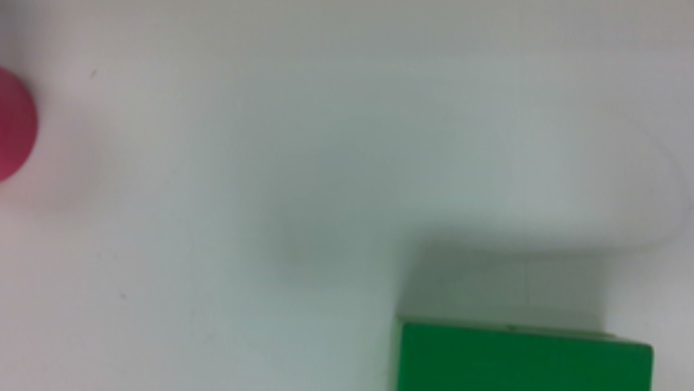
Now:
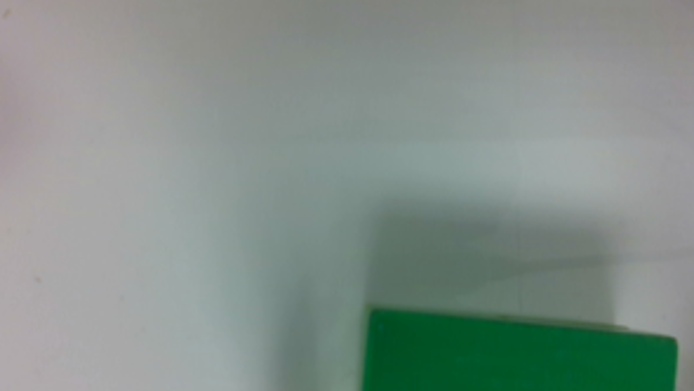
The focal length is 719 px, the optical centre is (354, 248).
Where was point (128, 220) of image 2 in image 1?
[196, 246]
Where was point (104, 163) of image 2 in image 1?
[176, 198]
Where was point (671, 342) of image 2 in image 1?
[648, 349]
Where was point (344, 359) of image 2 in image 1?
[377, 361]
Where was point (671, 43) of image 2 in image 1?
[653, 93]
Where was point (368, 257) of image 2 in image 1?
[396, 276]
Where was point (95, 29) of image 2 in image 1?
[167, 86]
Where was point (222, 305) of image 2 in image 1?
[275, 316]
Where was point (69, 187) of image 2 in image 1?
[147, 218]
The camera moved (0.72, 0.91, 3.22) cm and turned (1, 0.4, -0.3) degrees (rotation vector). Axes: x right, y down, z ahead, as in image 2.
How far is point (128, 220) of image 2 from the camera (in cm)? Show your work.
In image 1: (196, 246)
Lens distortion: small
Without the rotation = (196, 246) rotated by (-1, -0.4, 0.3) degrees = (191, 258)
Parallax in x = 191 − 128 = 63 px
Pixels from centre = 191 − 354 = -163 px
Depth = (focal length × move right − pixels from centre × move ahead) ÷ parallax = (719 × 0.72 − (-163) × 3.22) ÷ 63 = (517.68 − (-524.86)) ÷ 63 = 1042.54 ÷ 63 = 16.5 cm
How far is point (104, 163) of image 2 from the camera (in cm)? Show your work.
In image 1: (176, 198)
Lens distortion: small
Without the rotation = (176, 198) rotated by (-1, -0.4, 0.3) degrees = (171, 210)
Parallax in x = 171 − 104 = 67 px
Pixels from centre = 171 − 354 = -183 px
Depth = (focal length × move right − pixels from centre × move ahead) ÷ parallax = (719 × 0.72 − (-183) × 3.22) ÷ 67 = (517.68 − (-589.26)) ÷ 67 = 1106.94 ÷ 67 = 16.5 cm
